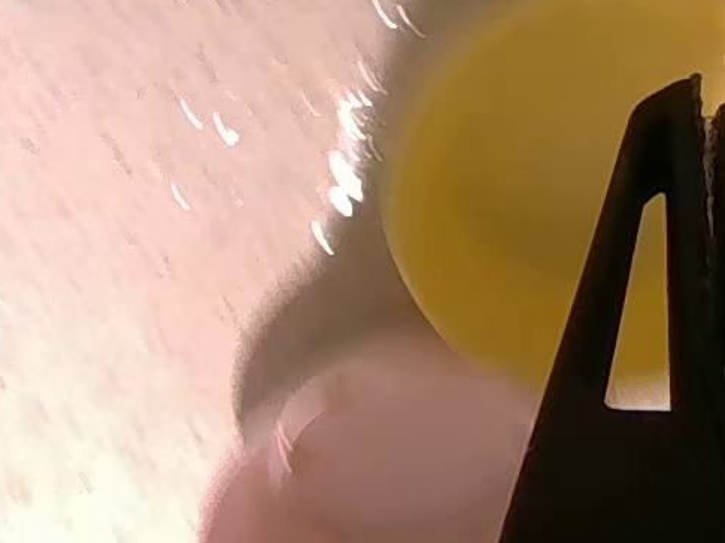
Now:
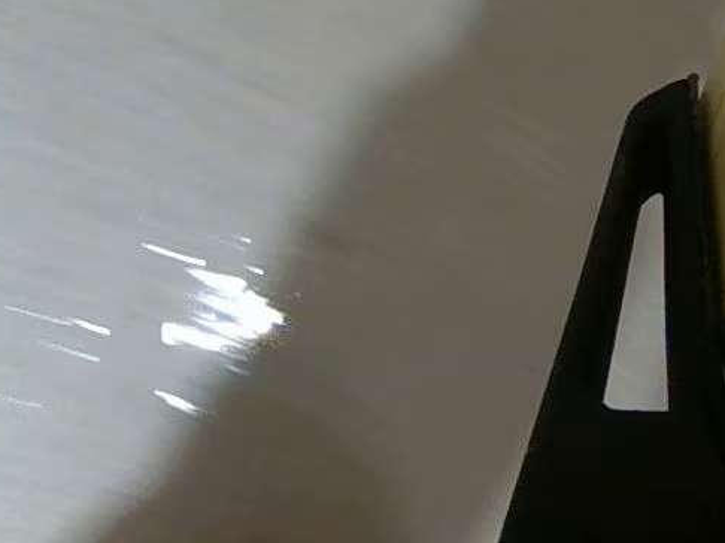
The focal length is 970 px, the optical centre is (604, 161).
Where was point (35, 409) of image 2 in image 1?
[158, 203]
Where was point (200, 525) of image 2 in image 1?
[334, 298]
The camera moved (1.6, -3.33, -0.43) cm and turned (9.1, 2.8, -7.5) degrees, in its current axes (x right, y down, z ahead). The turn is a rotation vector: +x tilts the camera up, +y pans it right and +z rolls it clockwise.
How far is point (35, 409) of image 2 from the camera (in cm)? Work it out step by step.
Match in image 1: (158, 203)
Lens distortion: too large to triangulate
Estimated depth ≈ 27.5 cm
